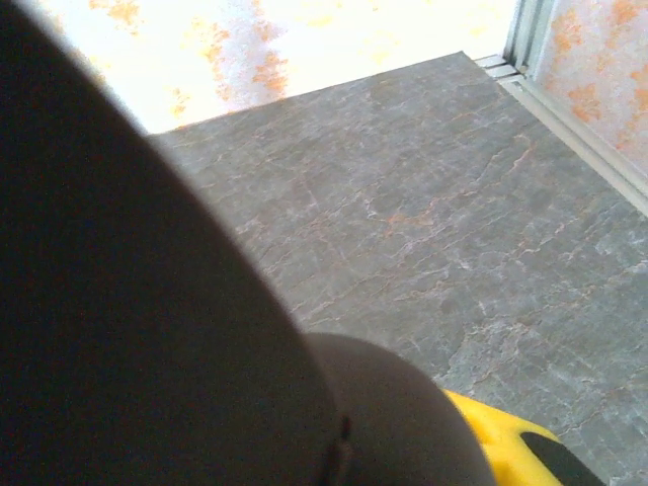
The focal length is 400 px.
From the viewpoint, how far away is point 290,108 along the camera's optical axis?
0.525 metres

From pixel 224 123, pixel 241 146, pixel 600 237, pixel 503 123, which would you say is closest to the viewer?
pixel 600 237

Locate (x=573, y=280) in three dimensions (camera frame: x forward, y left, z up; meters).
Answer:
(0.315, -0.197, -0.033)

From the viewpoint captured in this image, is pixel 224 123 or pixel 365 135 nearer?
pixel 365 135

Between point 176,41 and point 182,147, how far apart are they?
0.124m

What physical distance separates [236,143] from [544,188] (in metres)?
0.350

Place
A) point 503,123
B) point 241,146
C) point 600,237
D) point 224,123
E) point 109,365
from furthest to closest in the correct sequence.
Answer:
point 224,123 > point 241,146 > point 503,123 > point 600,237 > point 109,365

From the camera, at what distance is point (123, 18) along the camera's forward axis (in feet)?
1.419

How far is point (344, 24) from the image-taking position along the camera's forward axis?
0.494 metres

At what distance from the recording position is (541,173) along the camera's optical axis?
1.287 ft

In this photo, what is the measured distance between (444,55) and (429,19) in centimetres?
5.9

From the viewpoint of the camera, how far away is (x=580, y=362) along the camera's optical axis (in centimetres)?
27.6

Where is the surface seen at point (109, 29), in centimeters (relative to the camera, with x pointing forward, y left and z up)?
(43.7, 24.3, 23.4)

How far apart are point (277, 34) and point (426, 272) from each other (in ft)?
1.140

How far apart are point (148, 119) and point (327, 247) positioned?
32.7 cm

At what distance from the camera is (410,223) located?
0.375 meters

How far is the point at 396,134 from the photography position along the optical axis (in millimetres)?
462

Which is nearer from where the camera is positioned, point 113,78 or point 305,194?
point 305,194

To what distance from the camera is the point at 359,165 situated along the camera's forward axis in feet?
1.431

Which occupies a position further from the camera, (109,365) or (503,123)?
(503,123)

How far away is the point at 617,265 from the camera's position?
318 millimetres

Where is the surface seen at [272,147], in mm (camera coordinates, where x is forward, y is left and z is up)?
(479, 67, 112)

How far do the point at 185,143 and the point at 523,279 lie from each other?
422 millimetres
